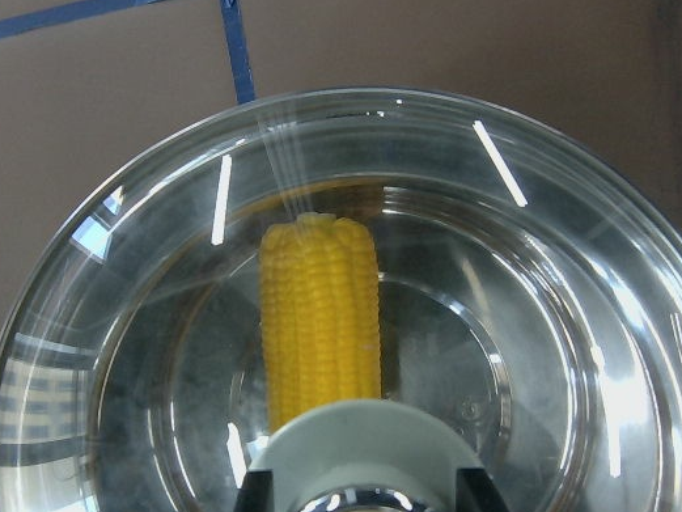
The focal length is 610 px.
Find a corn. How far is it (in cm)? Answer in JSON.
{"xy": [320, 318], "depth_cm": 23.4}
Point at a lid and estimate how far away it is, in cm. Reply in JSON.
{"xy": [132, 358], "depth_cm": 23.1}
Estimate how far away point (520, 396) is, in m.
0.27
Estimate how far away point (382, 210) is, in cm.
22.9
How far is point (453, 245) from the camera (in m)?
0.25
